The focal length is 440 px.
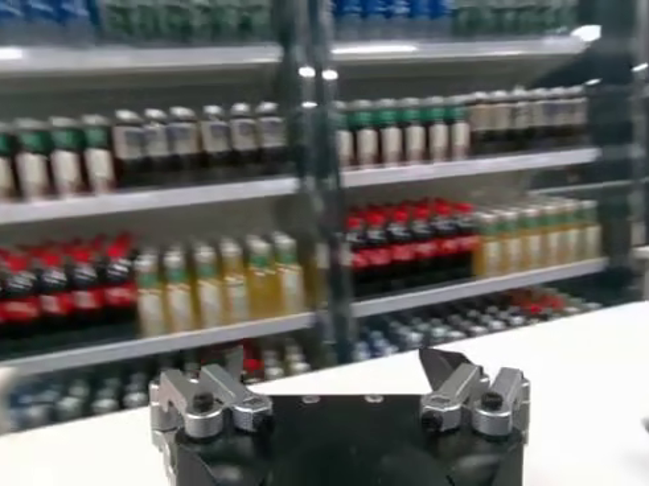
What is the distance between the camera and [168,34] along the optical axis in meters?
1.066

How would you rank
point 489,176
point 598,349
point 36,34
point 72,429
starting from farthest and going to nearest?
point 489,176
point 36,34
point 598,349
point 72,429

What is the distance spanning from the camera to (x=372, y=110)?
123.1cm

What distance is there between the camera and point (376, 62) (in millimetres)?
1274

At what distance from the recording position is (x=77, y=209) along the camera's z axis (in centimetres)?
100.1

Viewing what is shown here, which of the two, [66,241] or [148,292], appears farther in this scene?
[66,241]

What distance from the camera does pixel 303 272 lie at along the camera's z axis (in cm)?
119.5

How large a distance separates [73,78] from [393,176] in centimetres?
88.1

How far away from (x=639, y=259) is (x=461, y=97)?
2.379 ft

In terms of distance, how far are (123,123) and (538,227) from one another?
4.052ft

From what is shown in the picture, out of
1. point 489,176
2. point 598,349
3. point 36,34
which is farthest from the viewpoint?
point 489,176

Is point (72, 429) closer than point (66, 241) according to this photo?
Yes

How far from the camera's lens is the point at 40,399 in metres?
1.068

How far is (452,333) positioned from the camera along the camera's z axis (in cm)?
133.5

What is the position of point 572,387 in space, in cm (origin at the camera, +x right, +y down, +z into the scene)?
(31.4, 18.3, 55.8)

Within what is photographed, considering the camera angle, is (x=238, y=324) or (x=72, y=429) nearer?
(x=72, y=429)

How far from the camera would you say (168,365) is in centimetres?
125.8

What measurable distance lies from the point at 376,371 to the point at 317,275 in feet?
1.590

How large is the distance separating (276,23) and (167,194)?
523 mm

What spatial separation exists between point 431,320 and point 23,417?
1.175 m

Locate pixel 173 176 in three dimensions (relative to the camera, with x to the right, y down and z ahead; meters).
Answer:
(-0.382, -0.169, 1.090)

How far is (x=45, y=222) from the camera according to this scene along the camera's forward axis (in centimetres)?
124.7

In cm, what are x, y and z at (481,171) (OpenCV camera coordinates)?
(46.7, -21.4, 131.8)
